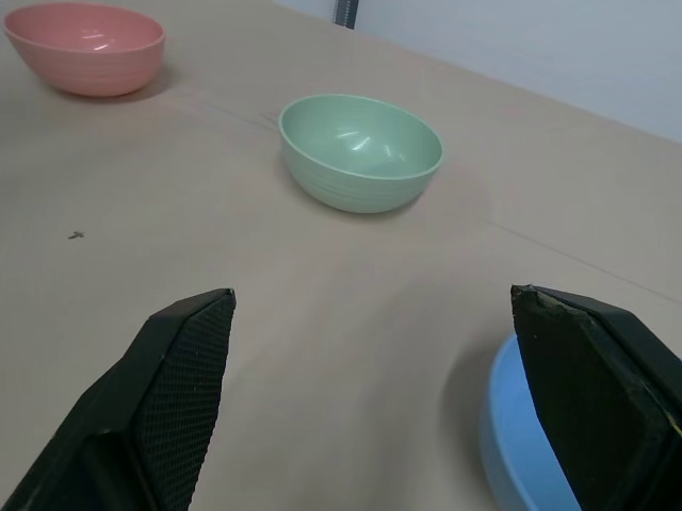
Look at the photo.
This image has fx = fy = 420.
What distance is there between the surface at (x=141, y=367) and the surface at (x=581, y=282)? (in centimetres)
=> approx. 33.7 centimetres
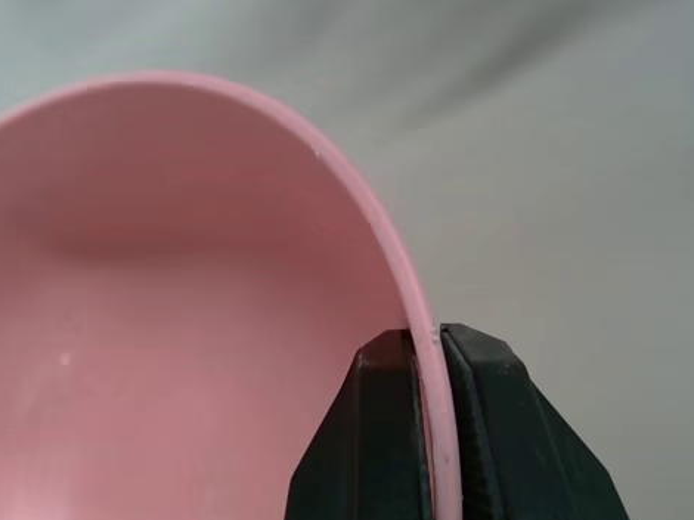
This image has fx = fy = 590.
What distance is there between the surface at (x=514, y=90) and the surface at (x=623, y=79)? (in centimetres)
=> approx. 3.1 centimetres
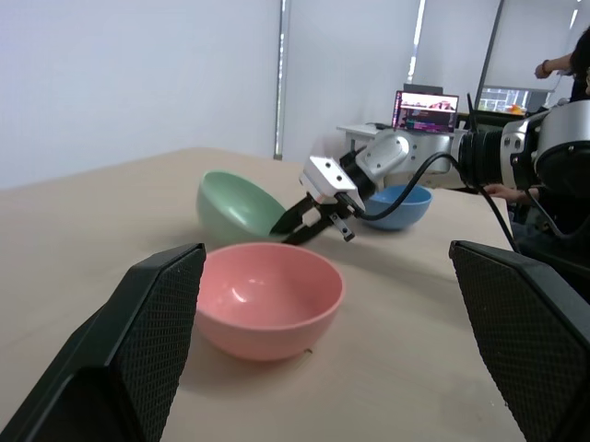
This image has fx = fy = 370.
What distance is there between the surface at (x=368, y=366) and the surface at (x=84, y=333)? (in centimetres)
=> approx. 26.1 centimetres
